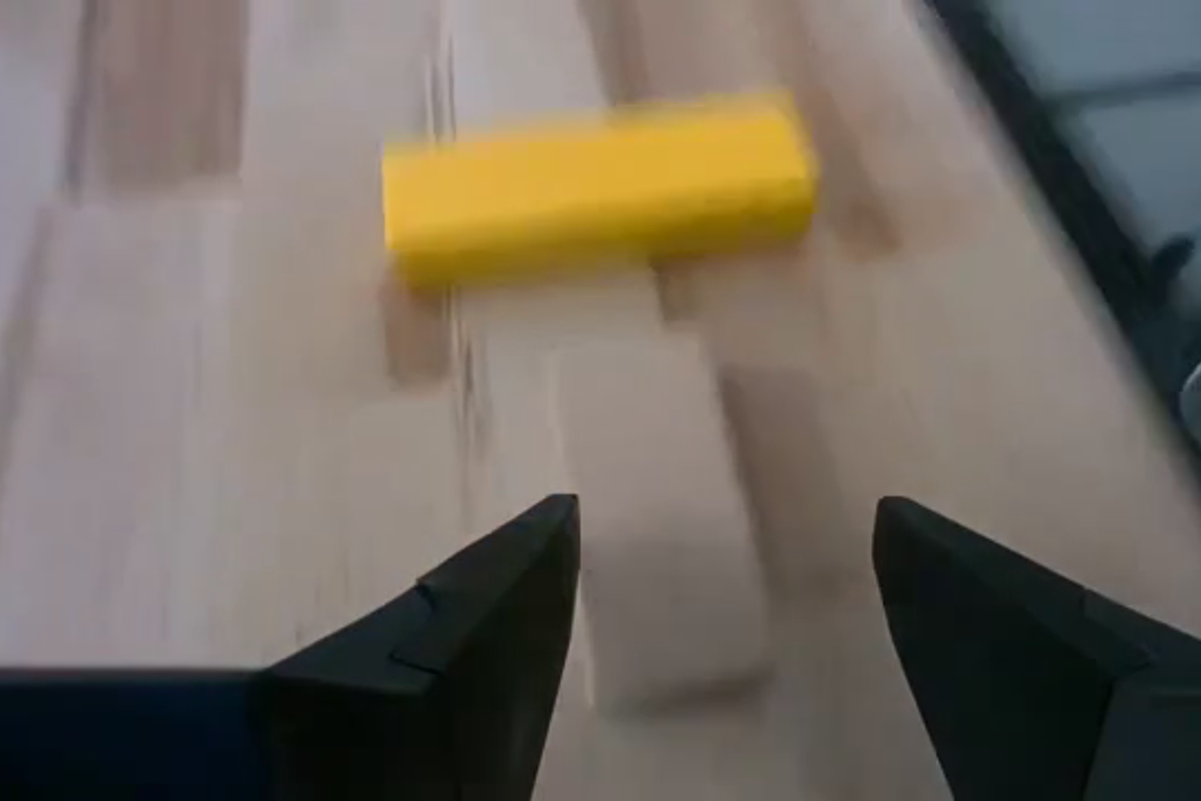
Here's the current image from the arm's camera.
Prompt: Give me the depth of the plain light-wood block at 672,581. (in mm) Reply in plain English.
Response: I'd say 114 mm.

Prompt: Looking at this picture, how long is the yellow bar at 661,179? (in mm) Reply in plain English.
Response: That's around 92 mm.

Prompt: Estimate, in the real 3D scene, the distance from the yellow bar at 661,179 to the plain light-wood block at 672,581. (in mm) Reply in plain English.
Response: Best guess: 86 mm.

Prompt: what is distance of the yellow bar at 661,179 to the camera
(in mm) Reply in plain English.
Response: The yellow bar at 661,179 sits about 154 mm away.

